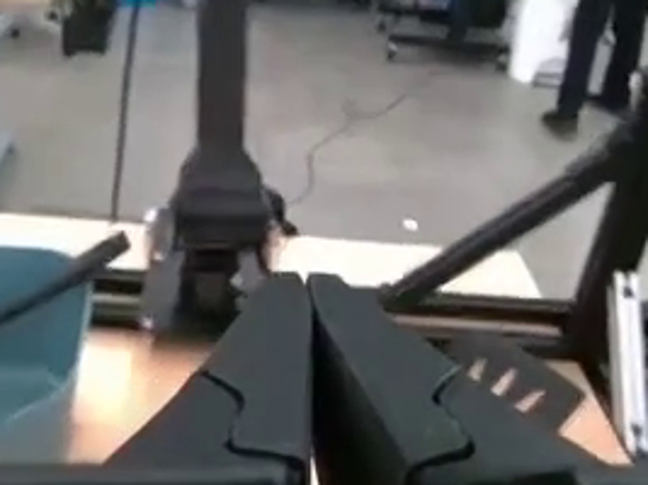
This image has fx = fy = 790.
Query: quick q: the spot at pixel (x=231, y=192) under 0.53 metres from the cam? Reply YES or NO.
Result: NO
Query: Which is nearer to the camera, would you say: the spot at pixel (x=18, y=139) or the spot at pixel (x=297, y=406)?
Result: the spot at pixel (x=297, y=406)
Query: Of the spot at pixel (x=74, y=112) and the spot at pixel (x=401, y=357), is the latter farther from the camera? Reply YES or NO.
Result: NO
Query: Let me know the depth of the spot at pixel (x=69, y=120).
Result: approximately 2.97 metres
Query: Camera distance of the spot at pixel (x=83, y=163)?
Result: approximately 2.70 metres
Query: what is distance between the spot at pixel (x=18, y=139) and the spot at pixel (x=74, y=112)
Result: approximately 0.31 metres
